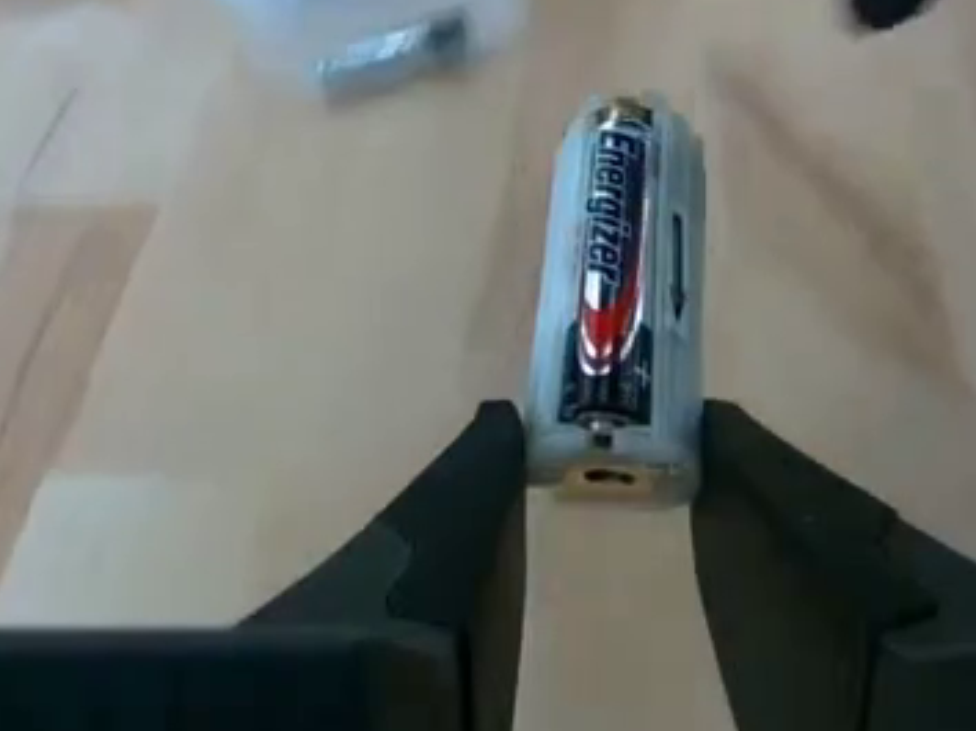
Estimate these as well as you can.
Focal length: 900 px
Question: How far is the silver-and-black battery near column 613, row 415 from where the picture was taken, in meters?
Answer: 0.098 m

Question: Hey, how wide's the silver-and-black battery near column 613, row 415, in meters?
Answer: 0.020 m

